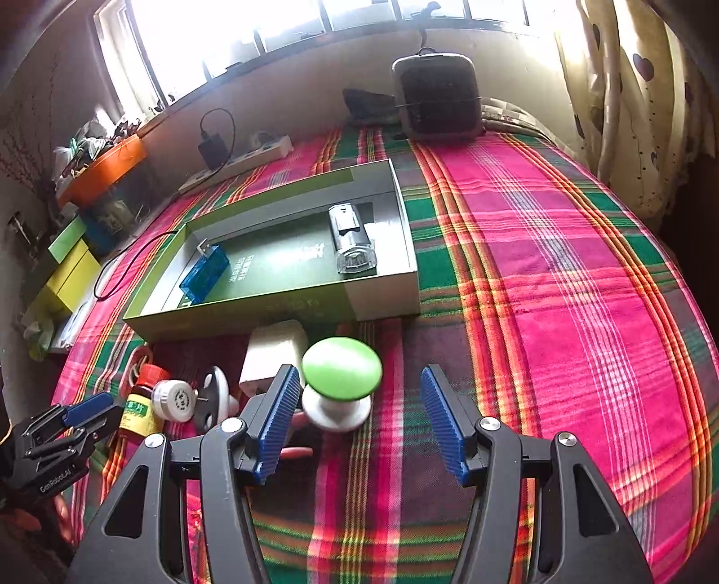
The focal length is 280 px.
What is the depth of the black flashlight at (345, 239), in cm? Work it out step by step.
Actual size: about 2.3 cm
Edges: (334, 241), (367, 236)
Size in the image = sqrt((367 - 334)^2 + (241 - 236)^2) = 33 px
Distance from the camera = focal length * actual size / size in the image = 280 * 2.3 / 33 = 19.5 cm
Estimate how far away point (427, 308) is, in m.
0.161
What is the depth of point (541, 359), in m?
0.121
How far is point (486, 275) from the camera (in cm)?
16.5
